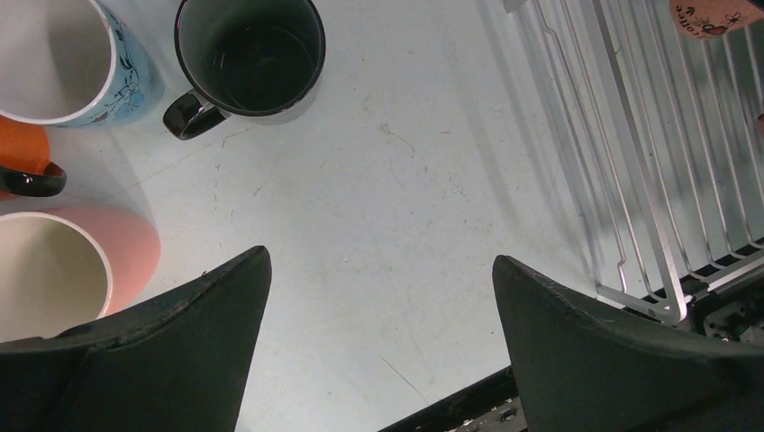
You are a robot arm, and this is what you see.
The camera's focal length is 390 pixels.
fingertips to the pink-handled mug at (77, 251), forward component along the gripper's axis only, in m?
0.092 metres.
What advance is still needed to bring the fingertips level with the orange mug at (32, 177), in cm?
9.3 centimetres.
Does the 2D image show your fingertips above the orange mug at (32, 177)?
No.
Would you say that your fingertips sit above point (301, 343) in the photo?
Yes.
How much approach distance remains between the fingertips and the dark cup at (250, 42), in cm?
22.6 centimetres.
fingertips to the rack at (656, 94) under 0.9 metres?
Yes.
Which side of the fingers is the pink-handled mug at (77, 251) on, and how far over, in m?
Left: 0.240 metres.
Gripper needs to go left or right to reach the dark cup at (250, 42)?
Left.
